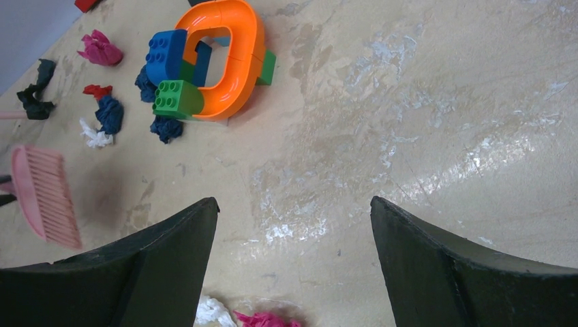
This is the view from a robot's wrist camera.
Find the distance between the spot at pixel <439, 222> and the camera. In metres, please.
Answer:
0.222
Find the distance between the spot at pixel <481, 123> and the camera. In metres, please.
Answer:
0.218
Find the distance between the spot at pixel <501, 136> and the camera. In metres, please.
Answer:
0.211
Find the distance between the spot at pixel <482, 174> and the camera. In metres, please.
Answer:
0.213
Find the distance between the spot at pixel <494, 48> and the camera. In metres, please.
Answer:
0.220
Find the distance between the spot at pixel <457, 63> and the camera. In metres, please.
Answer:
0.231
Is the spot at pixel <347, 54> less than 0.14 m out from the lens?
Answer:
no
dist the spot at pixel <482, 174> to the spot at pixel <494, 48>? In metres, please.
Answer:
0.096
